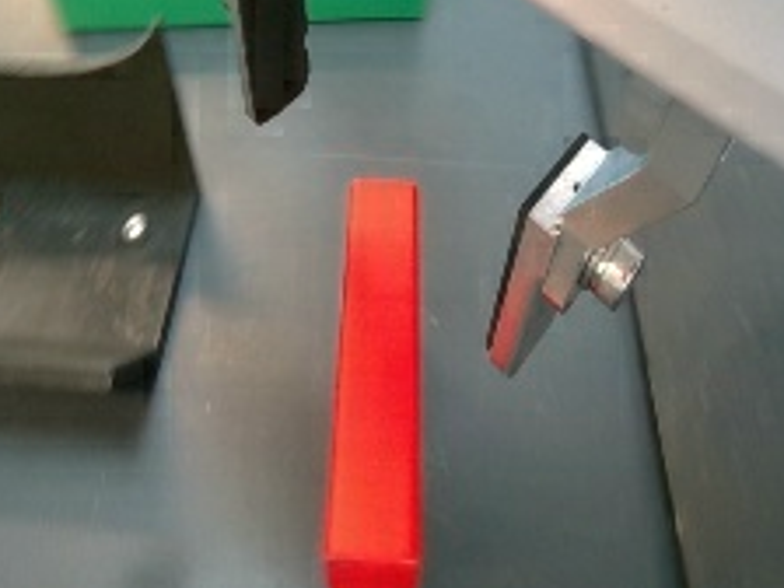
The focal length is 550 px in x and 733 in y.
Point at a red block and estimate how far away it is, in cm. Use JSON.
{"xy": [376, 498], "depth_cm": 14.3}
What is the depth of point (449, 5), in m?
0.352
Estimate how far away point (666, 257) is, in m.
0.233
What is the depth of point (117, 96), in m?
0.236
